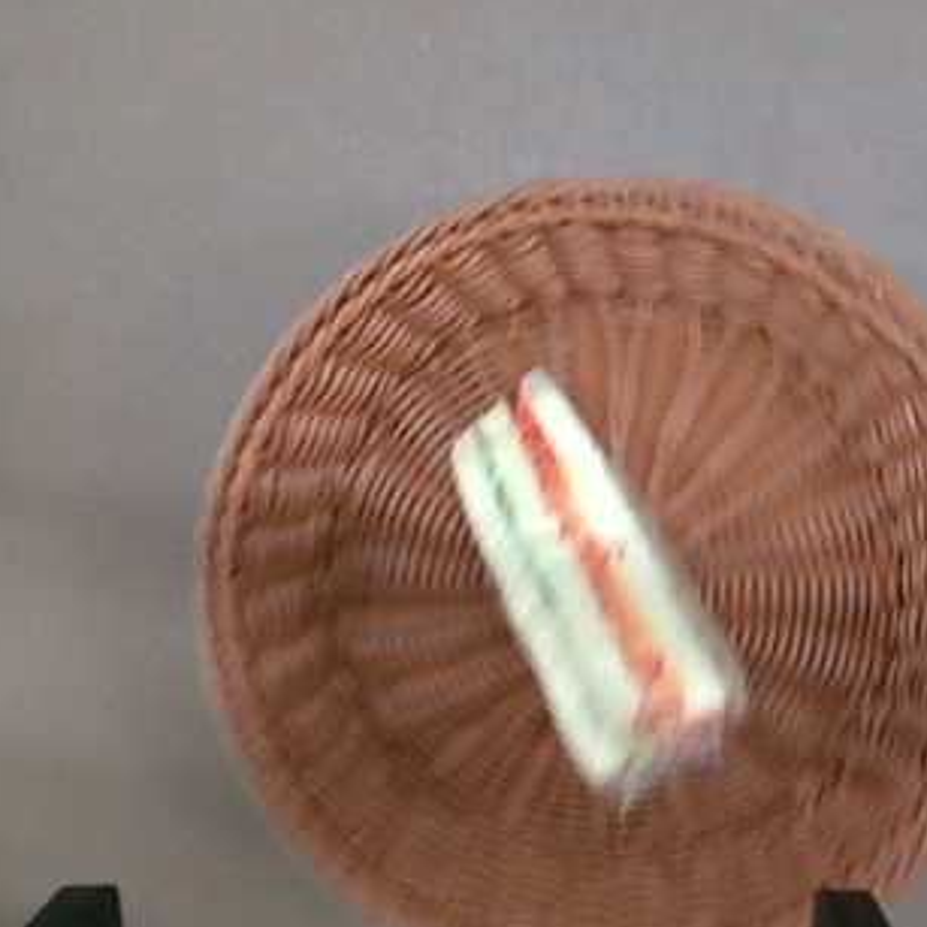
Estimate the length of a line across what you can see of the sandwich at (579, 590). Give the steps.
Real size ≈ 5.6 cm
Opposite edges: (513, 633), (661, 538)
Apparent size = √((661 − 513)² + (633 − 538)²) = 176 px
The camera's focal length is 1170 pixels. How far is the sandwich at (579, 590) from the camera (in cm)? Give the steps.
Depth = focal length × real size ÷ apparent size = 1170 × 5.6 ÷ 176 = 37.2 cm
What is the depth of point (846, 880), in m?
0.425
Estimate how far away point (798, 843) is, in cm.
44.2
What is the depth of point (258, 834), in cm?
48.9
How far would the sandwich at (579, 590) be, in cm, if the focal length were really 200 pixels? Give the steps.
Depth = focal length × real size ÷ apparent size = 200 × 5.6 ÷ 176 = 6.4 cm
